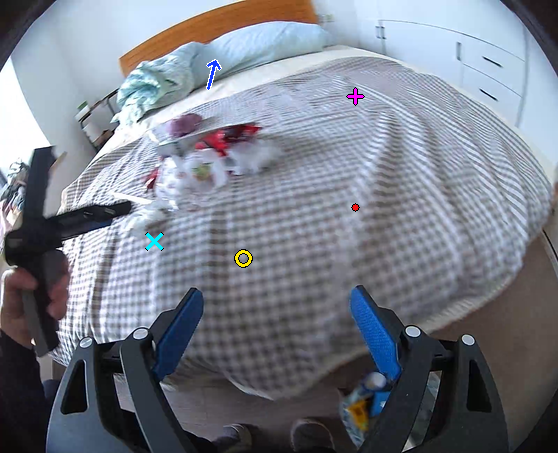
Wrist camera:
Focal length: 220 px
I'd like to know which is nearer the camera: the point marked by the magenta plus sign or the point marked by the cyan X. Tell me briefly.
The point marked by the cyan X, by the look of it.
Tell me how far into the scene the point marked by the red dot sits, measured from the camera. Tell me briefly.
Maybe 226 mm.
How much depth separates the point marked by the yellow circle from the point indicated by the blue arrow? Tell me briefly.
682 mm behind.
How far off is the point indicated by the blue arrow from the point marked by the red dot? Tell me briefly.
Close to 1244 mm.
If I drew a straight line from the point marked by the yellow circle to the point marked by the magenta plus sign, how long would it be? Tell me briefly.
Close to 479 mm.
